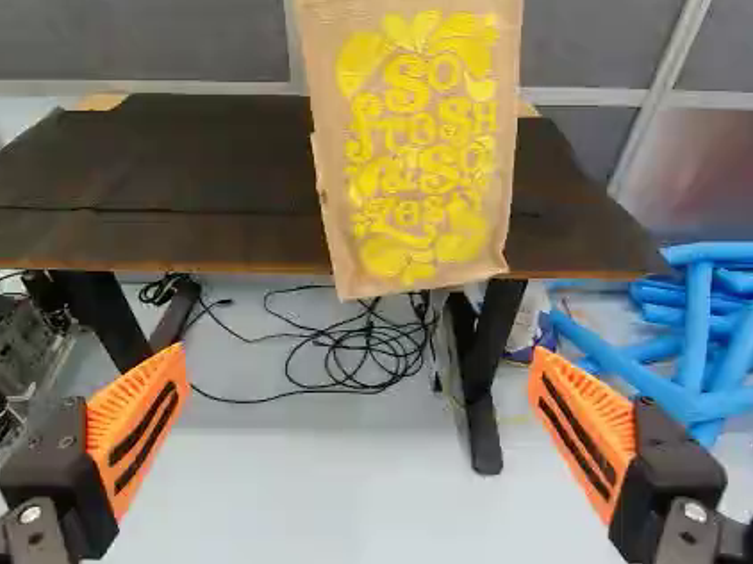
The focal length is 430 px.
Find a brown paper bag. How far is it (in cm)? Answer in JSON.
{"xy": [411, 38], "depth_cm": 39.8}
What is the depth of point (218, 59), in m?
1.013
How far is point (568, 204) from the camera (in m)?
0.676
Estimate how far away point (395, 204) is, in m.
0.471
